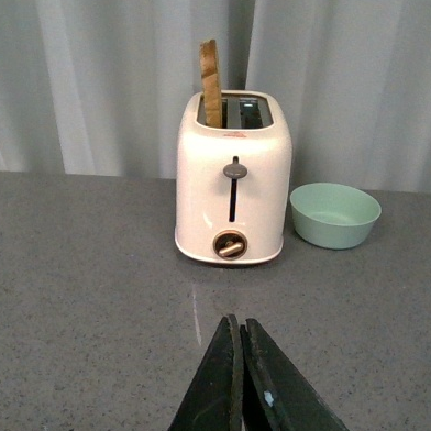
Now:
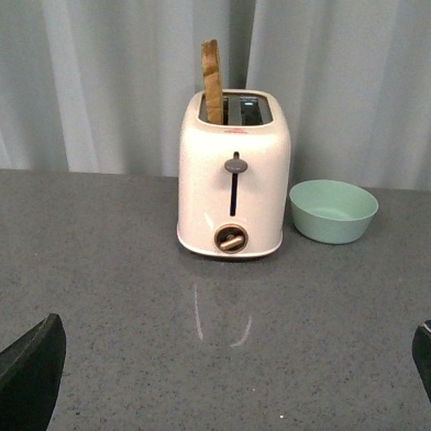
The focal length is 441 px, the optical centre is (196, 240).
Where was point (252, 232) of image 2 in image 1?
[252, 238]
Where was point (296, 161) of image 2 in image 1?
[296, 163]
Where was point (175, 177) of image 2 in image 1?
[173, 180]
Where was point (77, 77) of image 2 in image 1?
[72, 78]
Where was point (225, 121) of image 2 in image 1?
[224, 123]
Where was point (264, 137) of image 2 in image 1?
[264, 141]
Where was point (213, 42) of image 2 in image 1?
[212, 42]
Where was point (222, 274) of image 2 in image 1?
[221, 281]
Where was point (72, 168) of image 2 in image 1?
[68, 170]
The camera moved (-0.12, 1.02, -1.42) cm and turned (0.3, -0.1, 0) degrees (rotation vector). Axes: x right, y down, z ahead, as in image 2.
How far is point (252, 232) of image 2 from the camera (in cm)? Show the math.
Match in image 1: (252, 238)
Lens distortion: small
With the camera's turn undone = (252, 238) rotated by (-0.3, 0.1, 0) degrees = (253, 240)
Shift in y = 240 − 232 = 8 px, too small to triangulate
Estimated depth ≈ 51.7 cm
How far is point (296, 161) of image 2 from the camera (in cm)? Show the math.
Match in image 1: (296, 163)
Lens distortion: small
With the camera's turn undone = (296, 163) rotated by (-0.3, 0.1, 0) degrees = (297, 165)
Shift in y = 165 − 161 = 4 px, too small to triangulate
Estimated depth ≈ 77.0 cm
